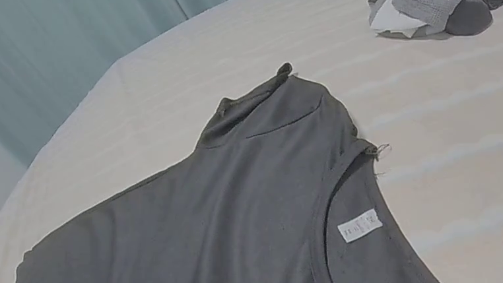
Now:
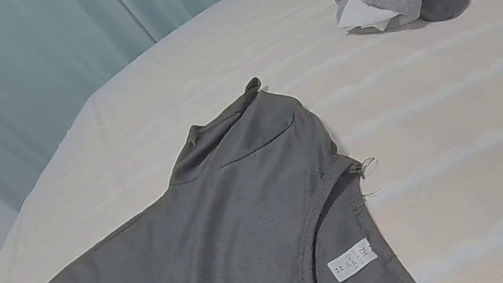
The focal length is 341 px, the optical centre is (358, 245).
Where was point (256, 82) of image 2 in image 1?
[288, 67]
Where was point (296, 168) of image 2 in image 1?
[318, 145]
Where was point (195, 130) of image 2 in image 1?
[225, 102]
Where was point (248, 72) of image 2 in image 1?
[280, 58]
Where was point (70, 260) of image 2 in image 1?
[86, 208]
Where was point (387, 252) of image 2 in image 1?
[391, 222]
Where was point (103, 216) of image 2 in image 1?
[124, 171]
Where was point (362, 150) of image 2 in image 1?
[378, 137]
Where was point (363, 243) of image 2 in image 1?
[371, 212]
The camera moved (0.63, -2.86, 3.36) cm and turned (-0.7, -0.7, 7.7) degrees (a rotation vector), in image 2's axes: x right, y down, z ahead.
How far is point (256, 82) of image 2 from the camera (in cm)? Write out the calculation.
In image 1: (288, 67)
Lens distortion: too large to triangulate
Depth ≈ 40.6 cm
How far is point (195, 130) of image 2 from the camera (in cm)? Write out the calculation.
In image 1: (225, 102)
Lens distortion: too large to triangulate
Depth ≈ 39.4 cm
